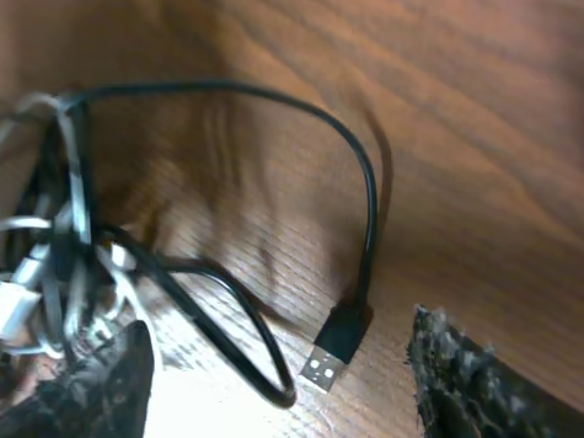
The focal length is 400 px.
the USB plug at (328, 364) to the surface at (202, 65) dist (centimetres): 14
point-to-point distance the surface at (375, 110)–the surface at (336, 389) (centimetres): 11
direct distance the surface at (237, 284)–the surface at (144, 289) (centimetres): 4
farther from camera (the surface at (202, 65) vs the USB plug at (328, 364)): surface at (202, 65)
